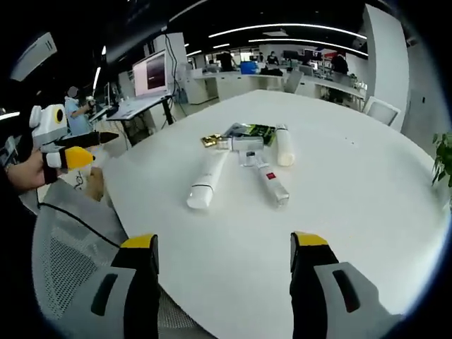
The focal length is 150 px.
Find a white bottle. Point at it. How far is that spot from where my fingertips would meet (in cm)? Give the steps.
Where the fingertips would meet: at (236, 231), depth ≈ 12.8 cm
White bottle: at (203, 188), depth ≈ 26.4 cm
Ahead = object depth - fingertip depth = 26.4 - 12.8 = 13.6 cm
Right of the fingertips ≈ -4.8 cm
Down from the fingertips ≈ -2.2 cm
Distance = sqrt(ahead^2 + right^2 + down^2) = sqrt(13.6^2 + (-4.8)^2 + (-2.2)^2) = 14.6 cm
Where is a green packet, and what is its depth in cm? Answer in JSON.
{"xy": [239, 130], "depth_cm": 48.4}
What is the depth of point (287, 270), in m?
0.160
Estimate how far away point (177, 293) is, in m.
0.150
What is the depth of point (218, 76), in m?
2.630
